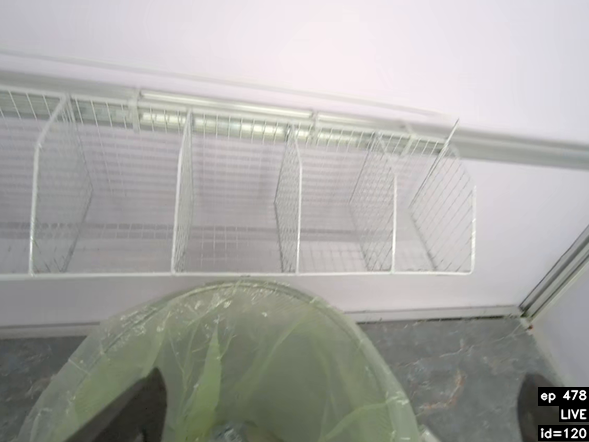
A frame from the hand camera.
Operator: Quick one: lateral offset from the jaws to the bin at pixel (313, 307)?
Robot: left by 1.6 cm
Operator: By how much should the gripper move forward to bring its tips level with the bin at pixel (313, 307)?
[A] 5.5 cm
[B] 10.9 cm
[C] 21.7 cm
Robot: C
